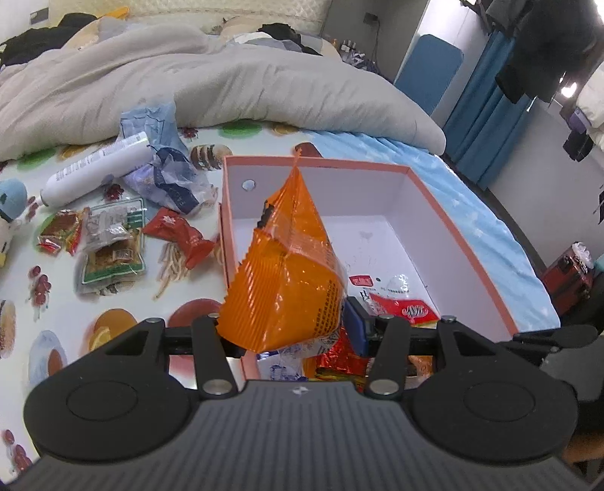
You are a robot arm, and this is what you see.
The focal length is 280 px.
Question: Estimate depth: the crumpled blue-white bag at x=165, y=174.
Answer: 400 mm.

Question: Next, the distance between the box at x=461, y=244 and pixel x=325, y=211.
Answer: 230 mm.

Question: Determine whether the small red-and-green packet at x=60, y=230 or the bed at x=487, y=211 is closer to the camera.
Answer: The small red-and-green packet.

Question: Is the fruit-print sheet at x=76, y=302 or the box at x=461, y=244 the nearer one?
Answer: The fruit-print sheet.

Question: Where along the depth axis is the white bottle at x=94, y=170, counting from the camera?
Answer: 357 mm.

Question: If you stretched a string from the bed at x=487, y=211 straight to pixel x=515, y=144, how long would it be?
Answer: 1613 mm.

